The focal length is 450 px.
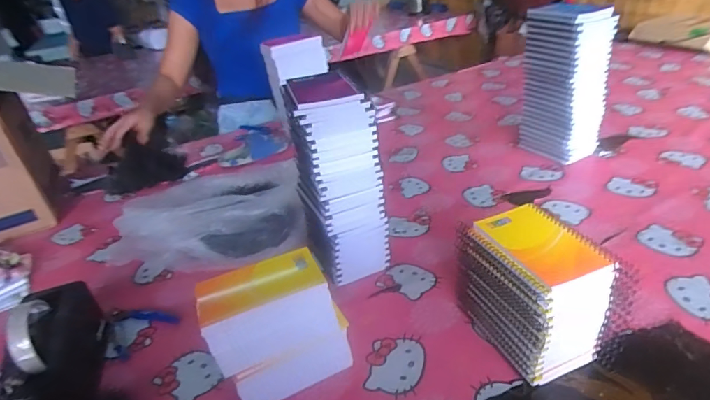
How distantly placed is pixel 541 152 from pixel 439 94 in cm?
58.2

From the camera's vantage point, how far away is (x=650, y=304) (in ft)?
1.848

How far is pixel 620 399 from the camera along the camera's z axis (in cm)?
45.8

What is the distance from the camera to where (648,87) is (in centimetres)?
126.3

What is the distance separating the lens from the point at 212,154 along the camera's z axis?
1.265 m

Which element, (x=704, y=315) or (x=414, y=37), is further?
(x=414, y=37)

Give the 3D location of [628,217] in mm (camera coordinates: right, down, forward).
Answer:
(460, 29, 735)

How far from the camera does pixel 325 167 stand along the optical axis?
0.586m

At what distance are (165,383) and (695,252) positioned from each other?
76.1cm

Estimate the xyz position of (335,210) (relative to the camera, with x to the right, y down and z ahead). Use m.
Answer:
(-0.026, 0.014, 0.621)

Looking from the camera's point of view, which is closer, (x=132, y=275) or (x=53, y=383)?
(x=53, y=383)

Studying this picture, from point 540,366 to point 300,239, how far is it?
429mm

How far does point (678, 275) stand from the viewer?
0.604 m

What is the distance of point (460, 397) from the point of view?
0.486 m

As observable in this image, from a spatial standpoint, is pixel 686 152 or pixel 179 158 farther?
pixel 179 158

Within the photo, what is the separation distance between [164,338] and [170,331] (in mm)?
13

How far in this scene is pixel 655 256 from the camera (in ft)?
2.115

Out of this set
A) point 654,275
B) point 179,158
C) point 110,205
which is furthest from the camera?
point 179,158

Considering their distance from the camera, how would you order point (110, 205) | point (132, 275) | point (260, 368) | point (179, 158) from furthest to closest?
point (179, 158) > point (110, 205) > point (132, 275) > point (260, 368)

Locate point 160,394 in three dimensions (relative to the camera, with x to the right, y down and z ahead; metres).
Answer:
(-0.239, 0.238, 0.547)

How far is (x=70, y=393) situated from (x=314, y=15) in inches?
50.13

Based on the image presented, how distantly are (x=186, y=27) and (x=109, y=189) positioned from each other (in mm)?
543

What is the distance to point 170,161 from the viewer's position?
1.185 meters
